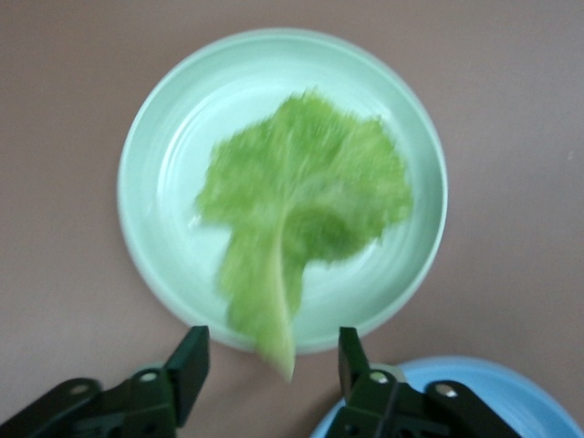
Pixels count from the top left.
Is pixel (451, 88) at a shallower depth than pixel (311, 401)? -> no
For this image, determine the depth of pixel (308, 287). (Unit: m) -> I'd estimate 0.221 m.
Please report the distance between the lens and pixel (190, 235). (Unit: m) -> Pixel (190, 235) sits about 0.215 m away.
camera to pixel (278, 370) distance pls
(Unit: m) -> 0.222 m from the camera.
What depth does the camera see pixel (276, 192) at? (Unit: m) -> Maybe 0.220 m.
From this vantage point, how far off is pixel (375, 78)? (Unit: m) -> It's 0.238 m away.
